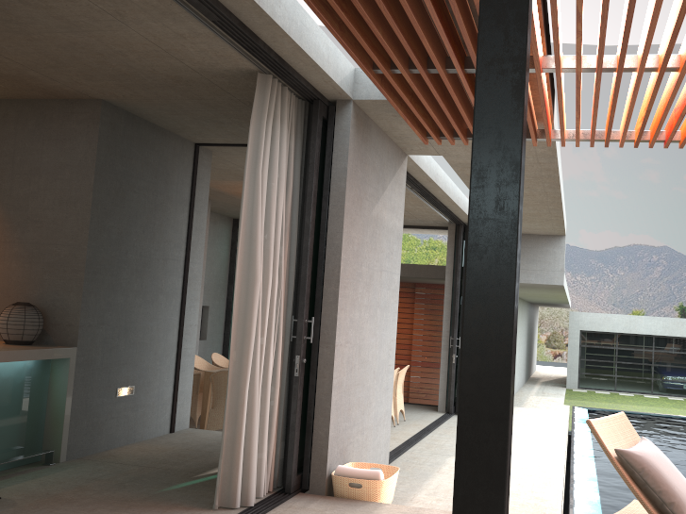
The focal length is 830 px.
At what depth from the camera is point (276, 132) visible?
5.93 metres

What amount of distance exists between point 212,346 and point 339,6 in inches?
489

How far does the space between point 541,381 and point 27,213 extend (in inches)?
1107

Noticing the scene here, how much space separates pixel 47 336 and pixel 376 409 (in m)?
2.92

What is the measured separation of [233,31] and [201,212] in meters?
4.24

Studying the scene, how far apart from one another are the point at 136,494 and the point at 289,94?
9.92 feet

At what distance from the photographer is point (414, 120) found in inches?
249

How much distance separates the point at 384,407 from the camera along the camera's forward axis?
7988 mm

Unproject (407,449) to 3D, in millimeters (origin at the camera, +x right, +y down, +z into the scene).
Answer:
(783, 2336, 10215)

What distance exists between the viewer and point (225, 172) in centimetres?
1047

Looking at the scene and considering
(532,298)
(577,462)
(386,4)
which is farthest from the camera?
(532,298)

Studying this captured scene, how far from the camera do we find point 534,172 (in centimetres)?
894

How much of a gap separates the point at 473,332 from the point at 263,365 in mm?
4044

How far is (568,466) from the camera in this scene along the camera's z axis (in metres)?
16.7

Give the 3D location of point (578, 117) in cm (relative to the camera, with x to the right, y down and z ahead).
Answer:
(162, -96, 563)

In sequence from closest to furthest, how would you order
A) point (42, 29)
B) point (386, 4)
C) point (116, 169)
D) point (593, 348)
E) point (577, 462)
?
point (386, 4), point (42, 29), point (116, 169), point (577, 462), point (593, 348)

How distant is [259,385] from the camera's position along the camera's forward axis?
5812 mm

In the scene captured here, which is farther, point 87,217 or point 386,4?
point 87,217

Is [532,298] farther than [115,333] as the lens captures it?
Yes

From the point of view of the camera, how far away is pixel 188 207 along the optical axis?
8.57m

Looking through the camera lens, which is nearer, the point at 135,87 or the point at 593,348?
the point at 135,87

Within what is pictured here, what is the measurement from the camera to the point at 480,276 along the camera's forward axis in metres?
2.01

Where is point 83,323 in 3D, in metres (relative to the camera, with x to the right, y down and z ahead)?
(-2.11, 0.53, 6.89)
